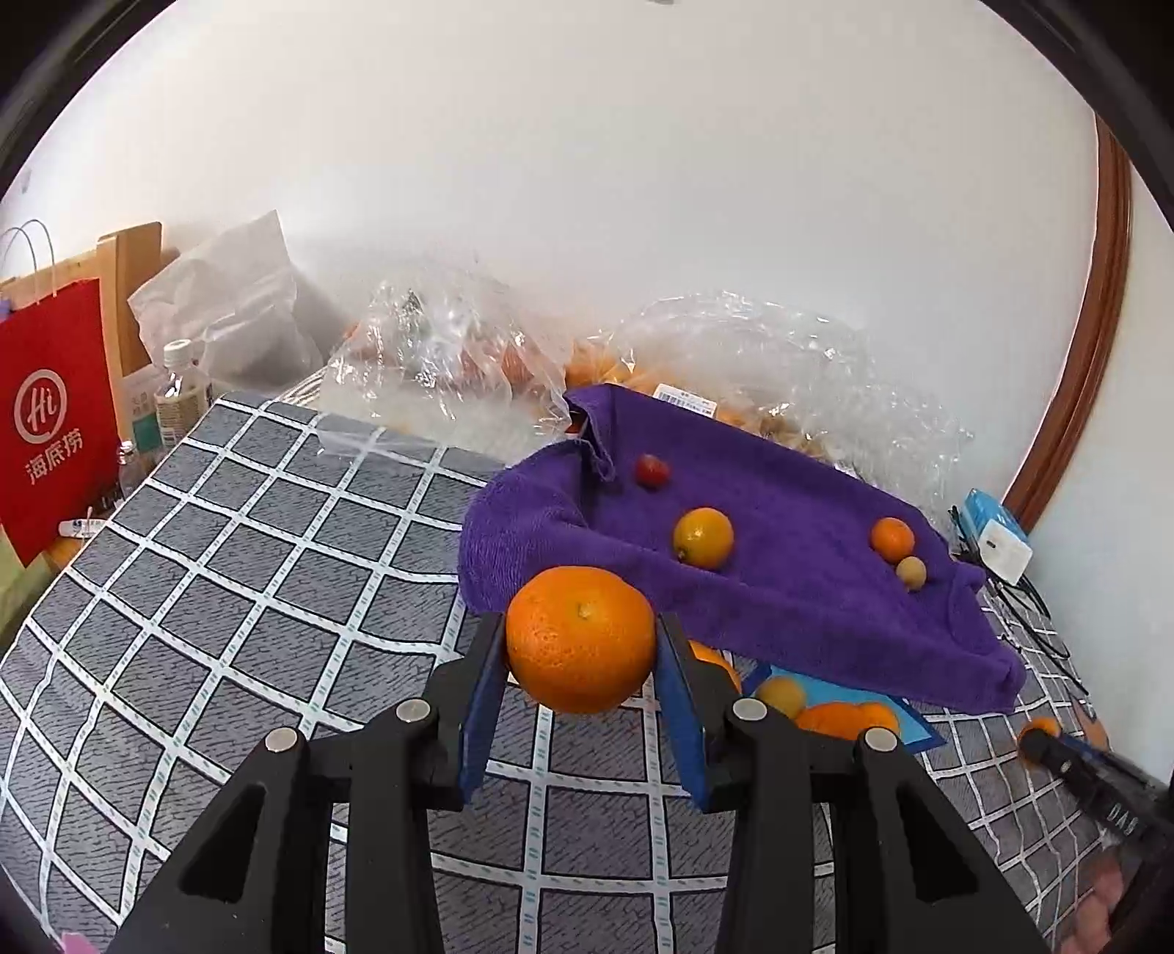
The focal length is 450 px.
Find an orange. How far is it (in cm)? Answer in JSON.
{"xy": [580, 637], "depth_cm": 9.9}
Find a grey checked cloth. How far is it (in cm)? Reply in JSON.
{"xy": [271, 581], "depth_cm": 16.1}
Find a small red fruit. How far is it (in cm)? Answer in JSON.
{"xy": [654, 472], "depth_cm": 28.8}
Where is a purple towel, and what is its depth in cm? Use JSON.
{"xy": [800, 531], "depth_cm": 30.7}
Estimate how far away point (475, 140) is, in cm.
35.5
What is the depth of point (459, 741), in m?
0.07
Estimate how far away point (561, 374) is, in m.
0.32
